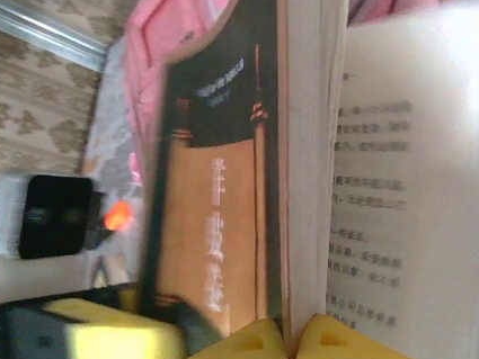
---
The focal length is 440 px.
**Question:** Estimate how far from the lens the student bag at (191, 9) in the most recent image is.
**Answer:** Its depth is about 47.1 cm.

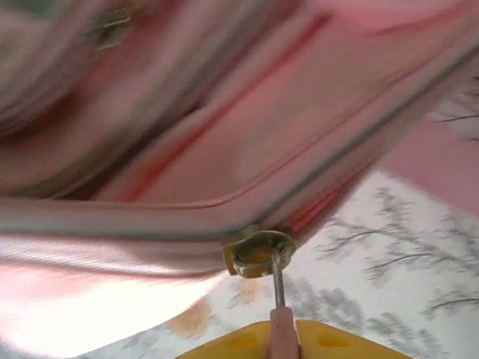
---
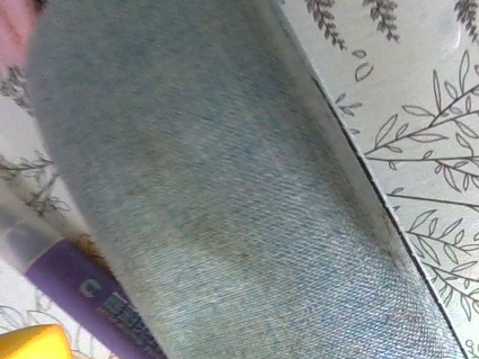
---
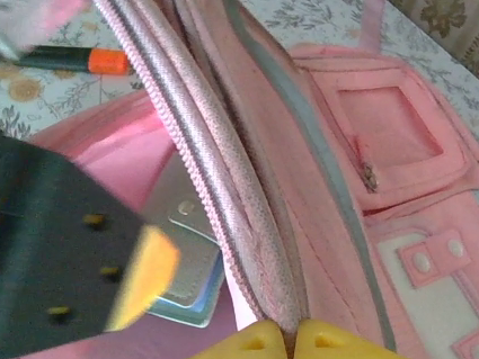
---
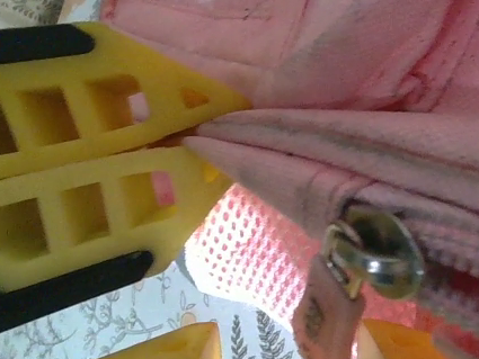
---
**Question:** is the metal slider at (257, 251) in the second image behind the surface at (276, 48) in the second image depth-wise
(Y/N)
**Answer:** N

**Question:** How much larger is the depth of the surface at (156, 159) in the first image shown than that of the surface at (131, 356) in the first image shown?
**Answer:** The surface at (156, 159) in the first image shown sits 4.2 cm further back.

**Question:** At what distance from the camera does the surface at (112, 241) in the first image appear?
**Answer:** Roughly 61.2 cm.

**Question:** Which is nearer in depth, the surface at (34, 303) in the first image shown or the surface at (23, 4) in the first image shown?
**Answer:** Should be the surface at (34, 303) in the first image shown.

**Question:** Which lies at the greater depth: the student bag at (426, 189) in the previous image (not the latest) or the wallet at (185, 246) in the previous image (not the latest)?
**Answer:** The more distant is the student bag.

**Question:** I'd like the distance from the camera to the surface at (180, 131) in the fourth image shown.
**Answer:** It's about 9.7 cm away.

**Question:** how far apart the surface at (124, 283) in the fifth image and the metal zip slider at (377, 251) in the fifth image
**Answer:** Just about 5.2 cm.

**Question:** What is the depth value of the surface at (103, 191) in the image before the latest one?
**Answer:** Depth: 13.1 cm.

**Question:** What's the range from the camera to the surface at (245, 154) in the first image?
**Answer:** 11.7 cm, roughly.

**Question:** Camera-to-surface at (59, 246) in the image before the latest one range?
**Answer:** It's 12.4 cm away.

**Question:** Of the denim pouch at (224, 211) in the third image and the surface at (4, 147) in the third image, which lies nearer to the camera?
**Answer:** That's the denim pouch at (224, 211) in the third image.

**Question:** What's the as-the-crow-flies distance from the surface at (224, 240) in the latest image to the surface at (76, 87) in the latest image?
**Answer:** The distance is about 4.8 cm.

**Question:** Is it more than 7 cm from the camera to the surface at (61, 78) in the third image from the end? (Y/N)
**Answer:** Y

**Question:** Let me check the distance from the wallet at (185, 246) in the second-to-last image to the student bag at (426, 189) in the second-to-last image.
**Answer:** Somewhere around 21.1 cm.

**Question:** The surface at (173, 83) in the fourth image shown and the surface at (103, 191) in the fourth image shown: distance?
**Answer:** 4.9 cm

